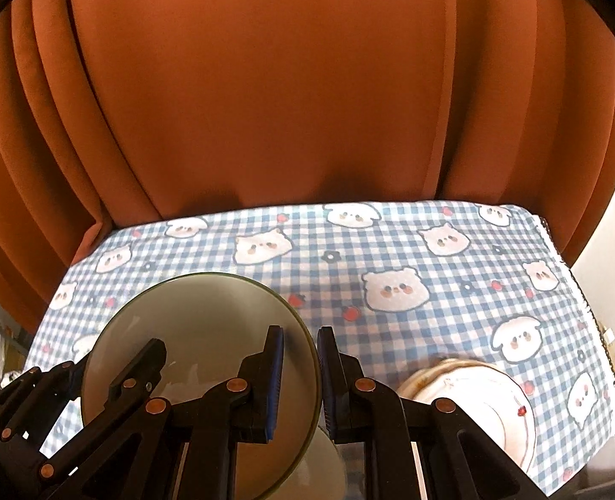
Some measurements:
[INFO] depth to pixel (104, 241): 50 centimeters
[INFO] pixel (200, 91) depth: 34 centimeters
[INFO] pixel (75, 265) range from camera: 44 centimeters
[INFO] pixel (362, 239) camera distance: 45 centimeters
